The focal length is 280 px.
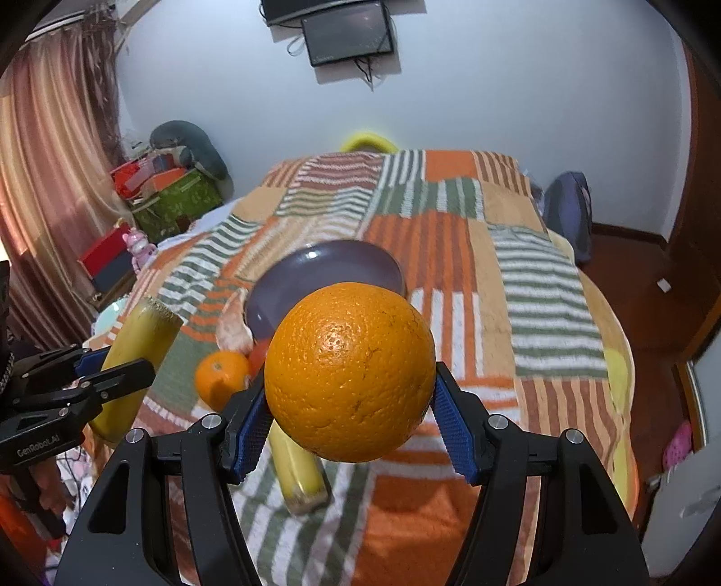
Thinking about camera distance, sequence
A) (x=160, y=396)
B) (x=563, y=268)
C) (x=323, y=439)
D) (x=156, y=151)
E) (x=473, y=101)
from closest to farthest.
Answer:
(x=323, y=439), (x=160, y=396), (x=563, y=268), (x=473, y=101), (x=156, y=151)

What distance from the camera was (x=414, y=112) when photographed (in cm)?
110.0

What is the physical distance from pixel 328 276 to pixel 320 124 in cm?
124.4

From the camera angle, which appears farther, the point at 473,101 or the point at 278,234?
the point at 473,101

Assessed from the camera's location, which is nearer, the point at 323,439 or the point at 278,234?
the point at 323,439

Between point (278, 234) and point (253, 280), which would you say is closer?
point (253, 280)

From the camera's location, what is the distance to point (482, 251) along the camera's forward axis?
354 millimetres

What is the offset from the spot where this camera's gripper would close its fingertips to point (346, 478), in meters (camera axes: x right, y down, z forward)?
(-0.006, 0.106, 0.060)

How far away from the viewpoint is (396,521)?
0.157 m

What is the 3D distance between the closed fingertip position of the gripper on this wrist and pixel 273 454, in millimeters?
118

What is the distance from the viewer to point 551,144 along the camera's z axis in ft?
3.211

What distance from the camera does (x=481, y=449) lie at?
2.48 inches

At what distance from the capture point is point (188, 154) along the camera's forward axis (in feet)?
4.223

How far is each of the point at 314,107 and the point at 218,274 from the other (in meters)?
1.207

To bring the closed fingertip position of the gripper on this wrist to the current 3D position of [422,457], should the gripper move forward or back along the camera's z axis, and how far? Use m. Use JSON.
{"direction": "forward", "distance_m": 0.063}

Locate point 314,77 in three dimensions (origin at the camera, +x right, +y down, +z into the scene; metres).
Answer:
(-0.190, -1.095, 1.050)

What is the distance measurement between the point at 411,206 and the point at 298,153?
1.181m

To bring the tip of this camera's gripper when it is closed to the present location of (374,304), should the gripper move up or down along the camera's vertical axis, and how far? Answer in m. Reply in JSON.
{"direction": "up", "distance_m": 0.035}

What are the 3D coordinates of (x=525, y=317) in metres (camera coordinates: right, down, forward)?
(0.191, 0.020, 0.266)

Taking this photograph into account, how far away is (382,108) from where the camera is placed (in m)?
1.121

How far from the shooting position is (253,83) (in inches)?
43.16

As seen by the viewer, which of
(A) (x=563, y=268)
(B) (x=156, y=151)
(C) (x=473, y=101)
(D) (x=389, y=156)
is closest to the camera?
(A) (x=563, y=268)

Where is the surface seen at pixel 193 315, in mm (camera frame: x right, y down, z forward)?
(-232, 25, 360)

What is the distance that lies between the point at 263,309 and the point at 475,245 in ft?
0.984

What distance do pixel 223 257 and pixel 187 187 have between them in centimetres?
129.3

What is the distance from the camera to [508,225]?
1.336ft

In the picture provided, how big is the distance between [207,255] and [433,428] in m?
0.445
